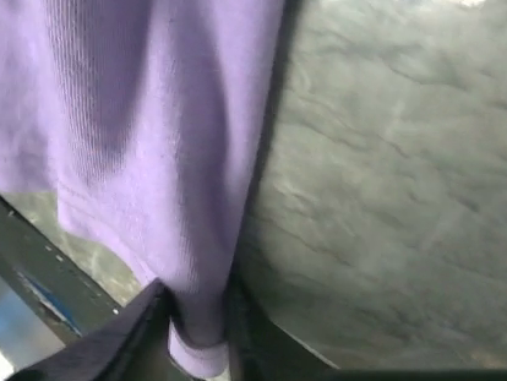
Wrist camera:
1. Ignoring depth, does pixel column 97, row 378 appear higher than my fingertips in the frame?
no
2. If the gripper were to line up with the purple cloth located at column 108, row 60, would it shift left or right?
left
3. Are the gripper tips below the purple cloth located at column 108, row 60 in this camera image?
yes
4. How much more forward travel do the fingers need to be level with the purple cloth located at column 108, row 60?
1.9 cm
